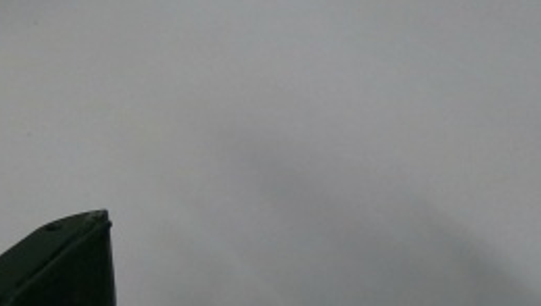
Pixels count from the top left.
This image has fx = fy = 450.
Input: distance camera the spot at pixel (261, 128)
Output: approximately 18.5 centimeters
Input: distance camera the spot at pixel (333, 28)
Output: approximately 22.2 centimeters
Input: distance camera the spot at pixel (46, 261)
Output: approximately 7.0 centimeters
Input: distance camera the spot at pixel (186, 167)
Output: approximately 17.4 centimeters
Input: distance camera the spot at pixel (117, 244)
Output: approximately 15.6 centimeters
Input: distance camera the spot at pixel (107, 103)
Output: approximately 19.7 centimeters
